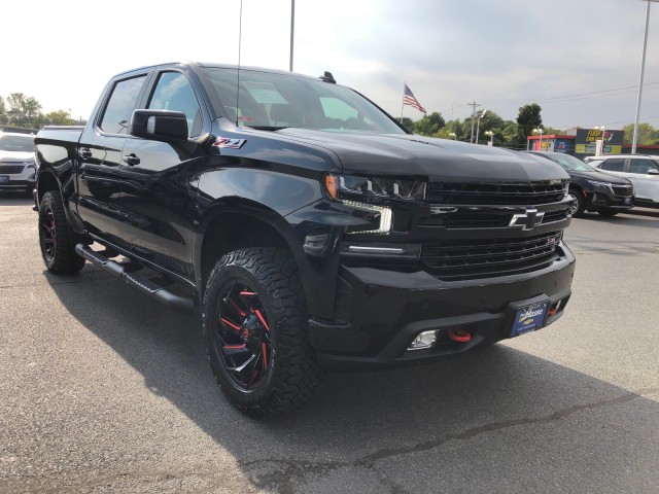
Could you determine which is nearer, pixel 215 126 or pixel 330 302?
pixel 330 302

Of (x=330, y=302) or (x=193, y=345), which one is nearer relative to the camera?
(x=330, y=302)

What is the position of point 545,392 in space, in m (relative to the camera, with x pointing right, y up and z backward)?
(1.32, -0.89, -3.39)

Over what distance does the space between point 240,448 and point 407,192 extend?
56.6 inches

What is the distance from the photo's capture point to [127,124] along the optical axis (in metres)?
4.34

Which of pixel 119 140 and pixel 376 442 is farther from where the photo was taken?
pixel 119 140

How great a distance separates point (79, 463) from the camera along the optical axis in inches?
96.7

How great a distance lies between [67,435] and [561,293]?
8.79ft

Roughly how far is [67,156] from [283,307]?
3556mm

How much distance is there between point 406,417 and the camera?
300 centimetres

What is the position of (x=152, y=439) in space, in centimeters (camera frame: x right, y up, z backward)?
(-85, -93, -268)

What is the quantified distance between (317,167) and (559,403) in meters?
2.04

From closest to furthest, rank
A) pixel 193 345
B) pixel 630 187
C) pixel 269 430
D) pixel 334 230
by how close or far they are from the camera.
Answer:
1. pixel 334 230
2. pixel 269 430
3. pixel 193 345
4. pixel 630 187

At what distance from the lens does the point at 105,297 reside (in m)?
5.09

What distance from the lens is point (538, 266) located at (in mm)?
2959

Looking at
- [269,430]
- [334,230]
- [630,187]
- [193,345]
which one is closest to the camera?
[334,230]

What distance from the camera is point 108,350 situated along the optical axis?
383cm

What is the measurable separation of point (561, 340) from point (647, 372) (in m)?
0.69

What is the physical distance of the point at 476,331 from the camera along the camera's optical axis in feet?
8.55

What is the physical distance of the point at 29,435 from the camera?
2.67m

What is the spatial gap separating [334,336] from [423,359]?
1.42ft

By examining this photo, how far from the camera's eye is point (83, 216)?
4863 millimetres

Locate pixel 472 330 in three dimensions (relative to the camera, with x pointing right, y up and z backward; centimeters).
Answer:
(67, -39, -259)
